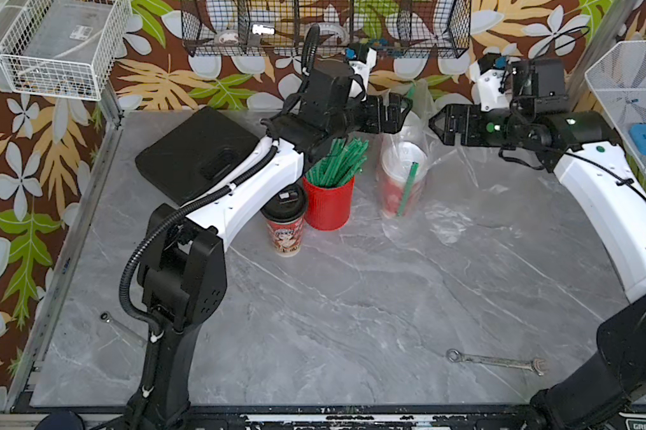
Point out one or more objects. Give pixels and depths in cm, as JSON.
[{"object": "metal wrench", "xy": [454, 355], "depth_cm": 84.9}, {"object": "black wire basket", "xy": [266, 4], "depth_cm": 101.1}, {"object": "white wire basket", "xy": [55, 33], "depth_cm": 88.0}]
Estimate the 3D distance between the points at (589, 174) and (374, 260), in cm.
51.5
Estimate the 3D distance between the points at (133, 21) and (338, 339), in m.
0.809
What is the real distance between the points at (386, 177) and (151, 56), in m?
0.644
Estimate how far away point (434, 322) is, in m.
0.889
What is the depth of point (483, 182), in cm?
105.8
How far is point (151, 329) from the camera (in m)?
0.581
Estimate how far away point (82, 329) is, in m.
0.879
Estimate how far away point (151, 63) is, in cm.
114.3
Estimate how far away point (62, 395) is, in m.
0.804
